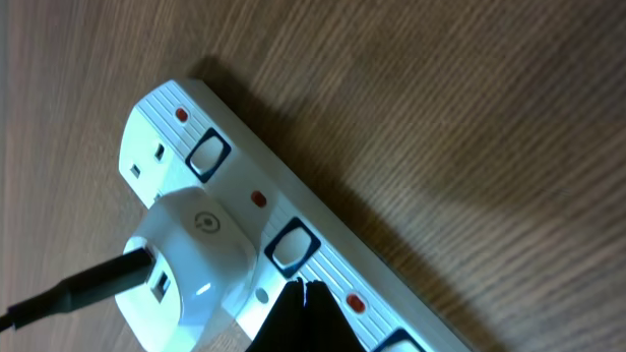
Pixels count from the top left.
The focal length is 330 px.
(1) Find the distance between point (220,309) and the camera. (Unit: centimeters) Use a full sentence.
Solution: In this image, the depth of point (220,309) is roughly 12.3 centimeters.
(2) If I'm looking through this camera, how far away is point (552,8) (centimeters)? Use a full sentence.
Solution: The depth of point (552,8) is 9.1 centimeters.
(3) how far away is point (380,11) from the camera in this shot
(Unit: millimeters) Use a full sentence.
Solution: Relative to the camera, point (380,11) sits at a depth of 115 millimeters.
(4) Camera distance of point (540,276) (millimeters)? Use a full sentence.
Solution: Point (540,276) is at a depth of 106 millimeters.
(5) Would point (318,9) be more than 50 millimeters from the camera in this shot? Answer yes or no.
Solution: yes
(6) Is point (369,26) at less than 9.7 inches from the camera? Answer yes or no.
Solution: yes
